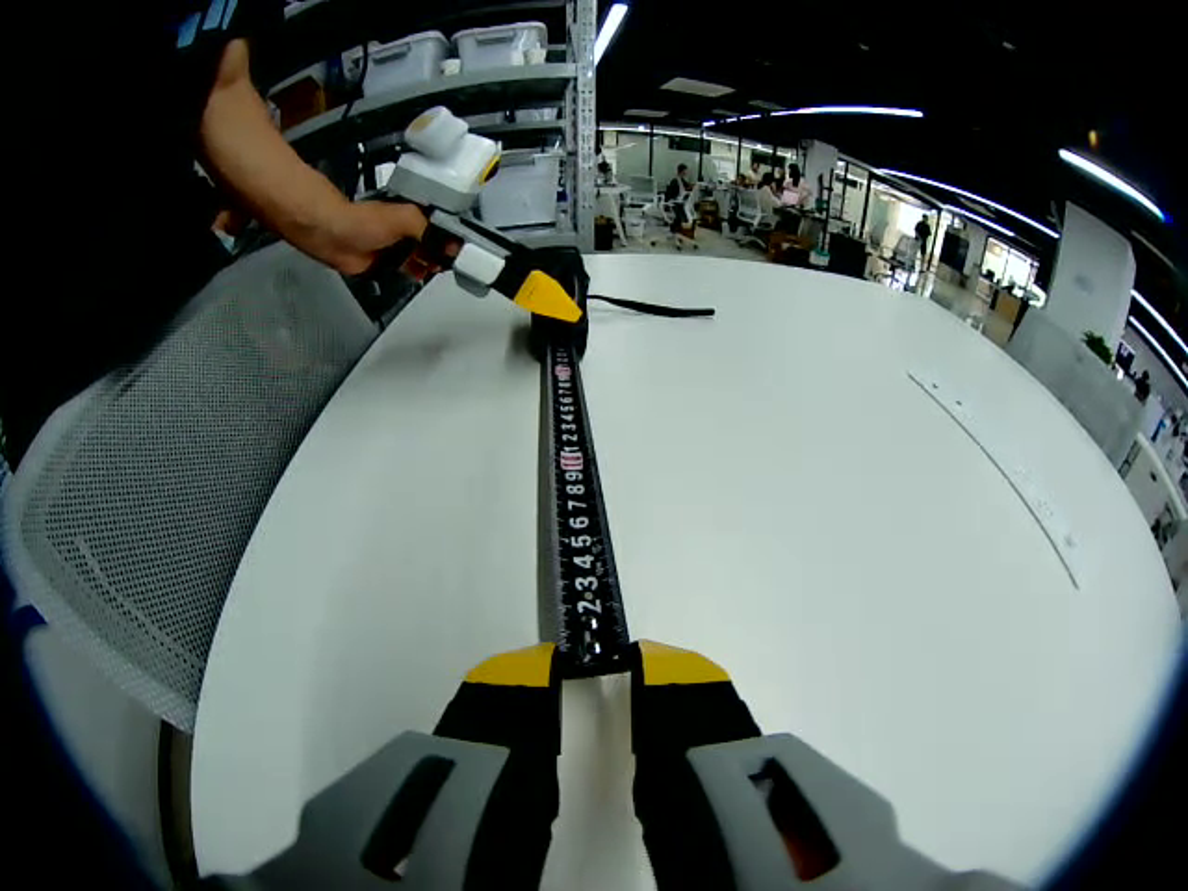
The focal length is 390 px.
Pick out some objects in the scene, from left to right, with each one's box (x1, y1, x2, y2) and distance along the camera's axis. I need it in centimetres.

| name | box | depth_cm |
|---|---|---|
| clear plastic storage bin | [479, 152, 561, 228] | 102.8 |
| gray metal shelf | [505, 225, 577, 247] | 99.8 |
| white office chair | [624, 176, 657, 208] | 424.5 |
| white office chair | [640, 193, 676, 226] | 397.8 |
| white office chair | [733, 187, 776, 249] | 401.6 |
| white office chair | [893, 234, 919, 267] | 351.3 |

